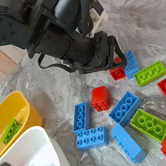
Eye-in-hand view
Camera distance of the surface at <29, 24> (centimeters)? Return JSON.
=> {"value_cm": 26.2}
Which has the larger depth value, the surface at <5, 10> or the surface at <86, 118>? Return JSON.
=> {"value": "surface at <86, 118>"}
Compare the surface at <87, 102> with the surface at <122, 132>: which one is closer to the camera? Return JSON.
=> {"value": "surface at <122, 132>"}
Determine the distance from the surface at <88, 61> to the surface at <86, 118>. (Unit: centimeters) Return JSON.
=> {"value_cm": 12.2}
The surface at <88, 61> or the surface at <37, 164>: which one is farther away from the camera? Return JSON.
=> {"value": "surface at <37, 164>"}
The surface at <37, 164> from the surface at <5, 10>, distance (centimeters)? Return JSON.
=> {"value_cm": 32.3}
Measure the straight-line distance from the surface at <122, 132> to the surface at <29, 24>. (Unit: centimeters) Return JSON.
=> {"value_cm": 22.7}
